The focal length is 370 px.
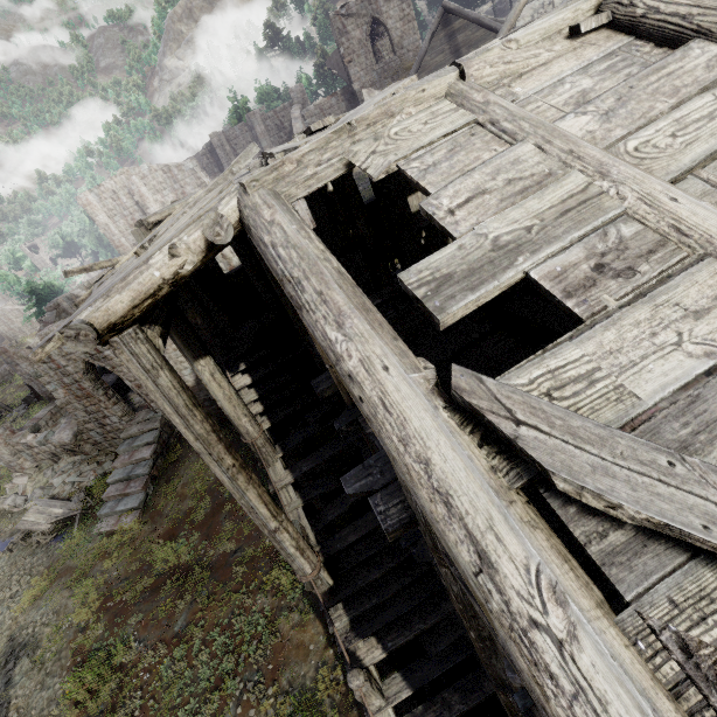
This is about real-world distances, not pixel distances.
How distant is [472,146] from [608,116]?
1190 millimetres

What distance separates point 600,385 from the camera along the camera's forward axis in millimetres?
2347

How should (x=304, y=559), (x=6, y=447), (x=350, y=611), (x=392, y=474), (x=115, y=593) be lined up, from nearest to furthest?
1. (x=392, y=474)
2. (x=304, y=559)
3. (x=350, y=611)
4. (x=115, y=593)
5. (x=6, y=447)

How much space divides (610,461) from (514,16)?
20.9m

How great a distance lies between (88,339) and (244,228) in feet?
6.69

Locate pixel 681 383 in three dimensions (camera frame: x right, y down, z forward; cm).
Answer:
(193, 15, 227)

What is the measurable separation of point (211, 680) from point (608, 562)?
38.3 ft

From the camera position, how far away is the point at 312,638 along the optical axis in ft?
31.2

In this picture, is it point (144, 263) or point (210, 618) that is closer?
point (144, 263)

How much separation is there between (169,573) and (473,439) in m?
15.7

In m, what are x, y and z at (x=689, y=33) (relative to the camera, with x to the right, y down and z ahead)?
(3.22, -3.16, 3.69)

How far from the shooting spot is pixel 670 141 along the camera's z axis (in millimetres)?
3163

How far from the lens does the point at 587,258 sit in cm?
284

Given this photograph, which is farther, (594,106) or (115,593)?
(115,593)

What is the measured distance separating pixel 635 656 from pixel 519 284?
470 cm

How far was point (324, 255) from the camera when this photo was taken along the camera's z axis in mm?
3308

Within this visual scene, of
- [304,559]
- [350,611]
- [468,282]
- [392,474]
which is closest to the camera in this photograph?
[468,282]

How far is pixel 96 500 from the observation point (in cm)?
1836

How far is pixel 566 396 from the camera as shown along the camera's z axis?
7.69ft

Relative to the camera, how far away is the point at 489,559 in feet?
6.39

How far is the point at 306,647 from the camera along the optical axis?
30.8ft

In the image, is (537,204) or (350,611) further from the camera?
(350,611)

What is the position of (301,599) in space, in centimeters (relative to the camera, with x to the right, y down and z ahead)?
(-159, 673, 1041)
